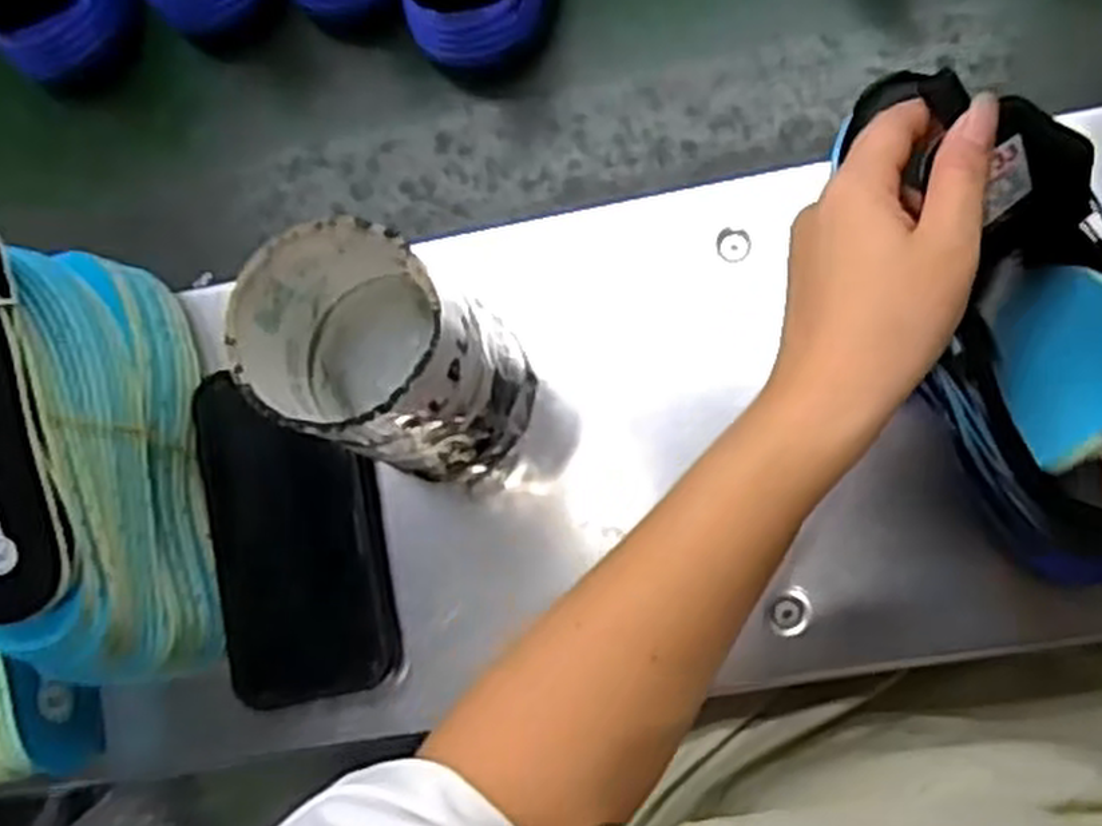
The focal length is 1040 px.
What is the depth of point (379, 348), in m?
0.401
